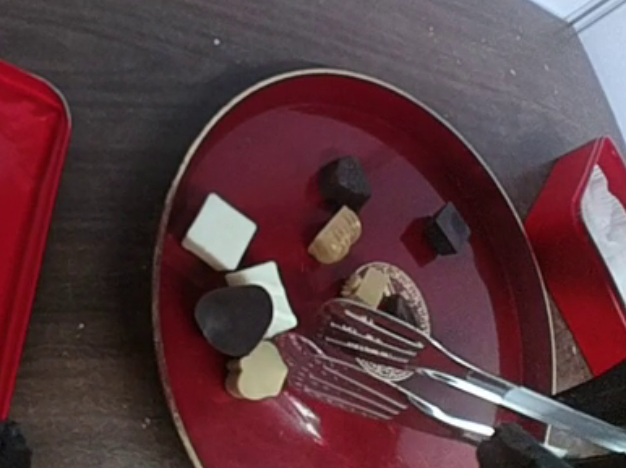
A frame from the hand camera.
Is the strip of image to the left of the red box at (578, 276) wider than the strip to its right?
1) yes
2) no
1) yes
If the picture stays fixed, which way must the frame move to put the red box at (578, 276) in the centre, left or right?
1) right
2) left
1) right
